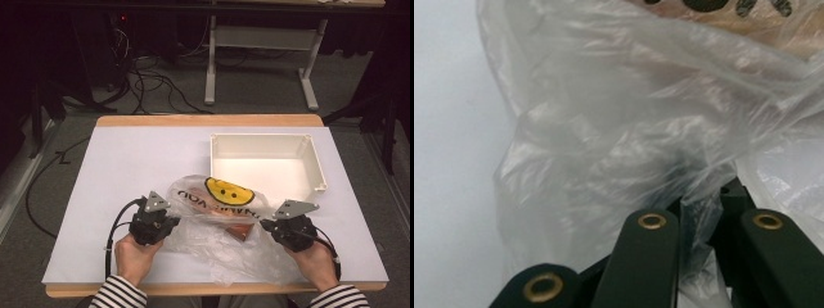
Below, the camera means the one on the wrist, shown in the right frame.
Let me know the depth of the spot at pixel [465, 175]. Round it. Reply in plain English. The z-distance from the camera to the spot at pixel [465, 175] is 7 inches.
Between the spot at pixel [417, 50] and the spot at pixel [521, 256], which is nearer the lens? Reply in plain English. Of the spot at pixel [521, 256] and the spot at pixel [417, 50], the one in front from the camera's view is the spot at pixel [521, 256].
Compared with the spot at pixel [725, 238], is the spot at pixel [543, 88] closer to the camera? Write 1 for yes and 0 for no. 0
Find the distance between the spot at pixel [473, 132] and the camera. Round it. Reply in plain English. The distance from the camera to the spot at pixel [473, 132] comes out to 7 inches.
What is the depth value of the spot at pixel [478, 212]? Round it. Reply in plain English. The scene depth at the spot at pixel [478, 212] is 7 inches.
